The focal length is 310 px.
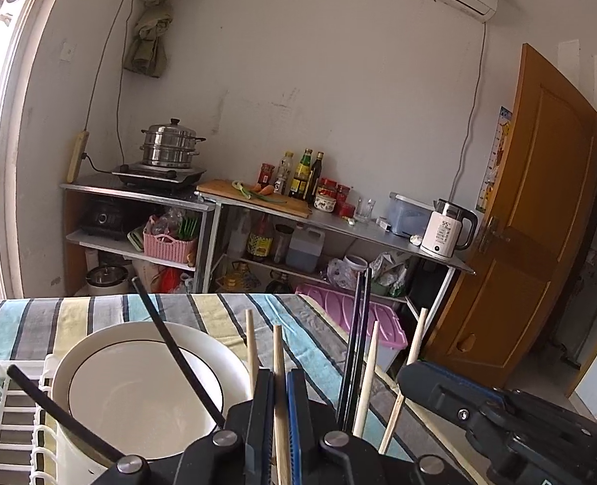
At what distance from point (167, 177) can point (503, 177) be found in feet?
4.720

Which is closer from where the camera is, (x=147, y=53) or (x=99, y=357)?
(x=99, y=357)

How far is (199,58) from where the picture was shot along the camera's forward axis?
137.1 cm

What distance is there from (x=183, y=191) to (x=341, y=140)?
0.805 metres

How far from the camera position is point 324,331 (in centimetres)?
46.6

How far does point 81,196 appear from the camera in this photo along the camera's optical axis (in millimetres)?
1172

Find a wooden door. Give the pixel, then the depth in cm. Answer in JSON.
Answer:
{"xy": [531, 230], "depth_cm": 123.6}

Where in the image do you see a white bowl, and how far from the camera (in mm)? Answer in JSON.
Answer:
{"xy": [147, 389], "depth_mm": 199}

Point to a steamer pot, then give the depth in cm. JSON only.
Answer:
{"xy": [171, 145], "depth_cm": 119.8}

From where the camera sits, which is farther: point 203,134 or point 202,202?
point 203,134

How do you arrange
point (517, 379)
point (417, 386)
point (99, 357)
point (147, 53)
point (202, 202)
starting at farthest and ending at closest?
1. point (517, 379)
2. point (147, 53)
3. point (202, 202)
4. point (99, 357)
5. point (417, 386)

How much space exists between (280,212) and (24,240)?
1058mm

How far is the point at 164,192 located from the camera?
1.138 m

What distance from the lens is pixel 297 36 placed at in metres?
1.357

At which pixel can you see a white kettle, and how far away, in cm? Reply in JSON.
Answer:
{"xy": [448, 230], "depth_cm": 115.8}

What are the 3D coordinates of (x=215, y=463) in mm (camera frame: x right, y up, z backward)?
(-21, -54, -60)

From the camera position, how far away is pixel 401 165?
152.6cm

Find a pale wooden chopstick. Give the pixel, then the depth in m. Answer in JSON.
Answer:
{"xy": [280, 384], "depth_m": 0.108}

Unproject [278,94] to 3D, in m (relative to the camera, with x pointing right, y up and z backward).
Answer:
(-0.092, 0.771, -1.448)

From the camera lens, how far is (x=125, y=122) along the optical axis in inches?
54.94

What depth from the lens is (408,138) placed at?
4.883 ft

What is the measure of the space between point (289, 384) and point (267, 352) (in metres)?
0.293
